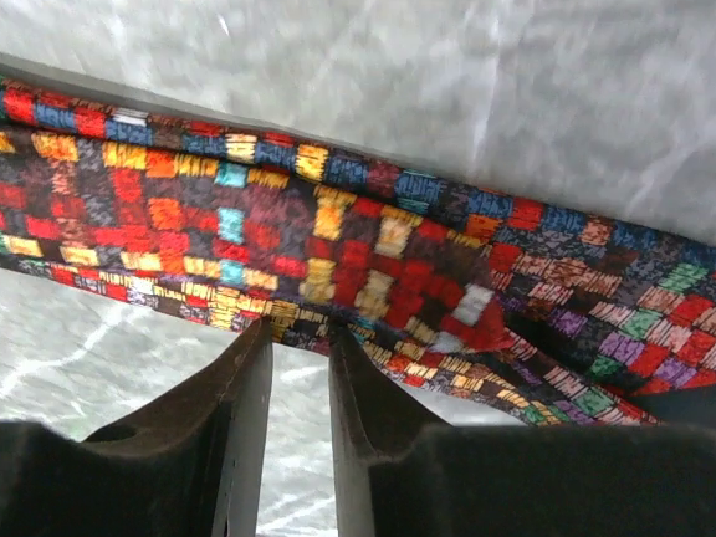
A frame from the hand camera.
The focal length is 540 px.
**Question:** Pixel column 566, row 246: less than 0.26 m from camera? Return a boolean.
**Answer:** True

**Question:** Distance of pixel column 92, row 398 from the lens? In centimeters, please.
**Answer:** Pixel column 92, row 398 sits about 20.3 cm away.

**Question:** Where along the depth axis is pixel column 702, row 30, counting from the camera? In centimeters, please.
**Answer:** 8.6 cm.

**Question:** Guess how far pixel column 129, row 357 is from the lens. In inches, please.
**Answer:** Looks like 6.9 in.

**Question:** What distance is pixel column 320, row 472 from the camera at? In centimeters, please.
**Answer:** Approximately 22.2 cm.

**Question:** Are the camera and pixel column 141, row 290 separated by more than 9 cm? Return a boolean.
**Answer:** True

